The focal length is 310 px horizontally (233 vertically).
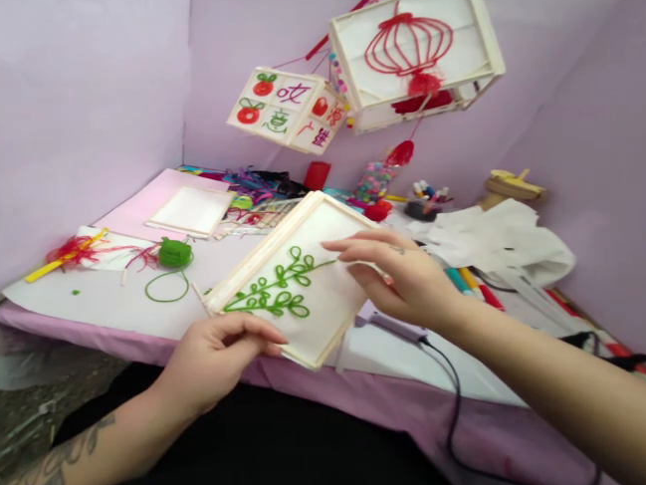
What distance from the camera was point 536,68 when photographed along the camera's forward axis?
695 mm

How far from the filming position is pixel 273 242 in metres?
0.321

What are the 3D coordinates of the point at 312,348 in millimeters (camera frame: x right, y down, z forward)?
(-13, 130, 319)

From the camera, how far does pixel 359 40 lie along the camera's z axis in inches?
17.83

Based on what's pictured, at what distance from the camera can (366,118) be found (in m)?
0.653

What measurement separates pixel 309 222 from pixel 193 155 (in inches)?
24.98

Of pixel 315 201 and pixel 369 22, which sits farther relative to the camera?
pixel 369 22

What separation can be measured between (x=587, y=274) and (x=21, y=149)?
0.859 meters

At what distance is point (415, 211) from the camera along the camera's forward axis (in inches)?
31.74

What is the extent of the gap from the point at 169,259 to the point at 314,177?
48.5 cm

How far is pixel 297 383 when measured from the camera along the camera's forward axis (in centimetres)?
36.1

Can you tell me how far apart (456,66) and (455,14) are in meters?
0.097

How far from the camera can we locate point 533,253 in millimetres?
623

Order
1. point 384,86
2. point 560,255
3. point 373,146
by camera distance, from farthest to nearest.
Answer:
1. point 373,146
2. point 560,255
3. point 384,86

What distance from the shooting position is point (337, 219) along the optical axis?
0.352m

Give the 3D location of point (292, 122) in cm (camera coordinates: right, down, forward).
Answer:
(-4.9, -27.6, 51.5)

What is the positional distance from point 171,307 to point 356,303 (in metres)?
0.228

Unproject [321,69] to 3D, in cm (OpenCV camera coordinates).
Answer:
(0.2, -46.9, 59.6)

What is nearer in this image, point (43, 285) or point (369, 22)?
point (43, 285)

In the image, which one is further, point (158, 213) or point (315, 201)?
point (158, 213)

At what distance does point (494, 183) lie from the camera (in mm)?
685

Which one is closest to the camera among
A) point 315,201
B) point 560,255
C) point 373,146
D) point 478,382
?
point 315,201

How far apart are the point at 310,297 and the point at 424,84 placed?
0.427m
